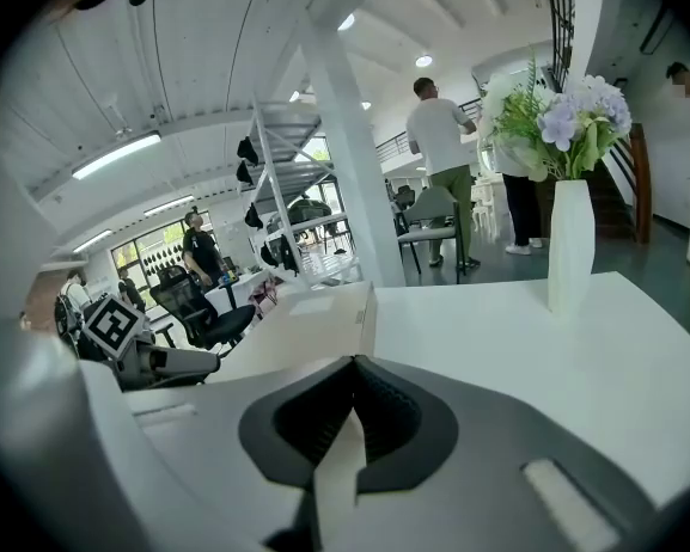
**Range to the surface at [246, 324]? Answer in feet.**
4.6

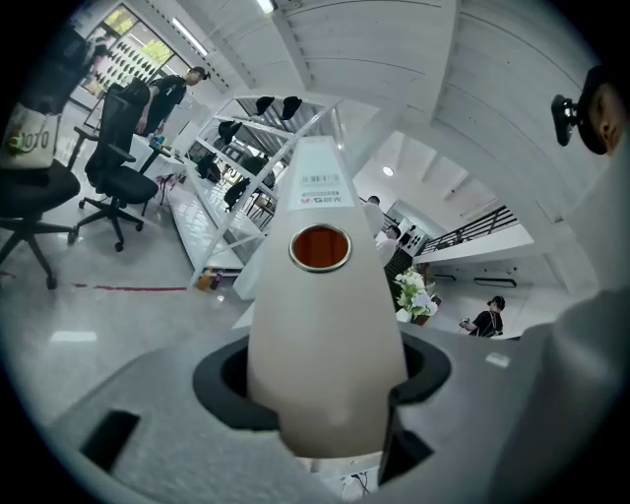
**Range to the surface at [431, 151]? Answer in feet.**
14.6

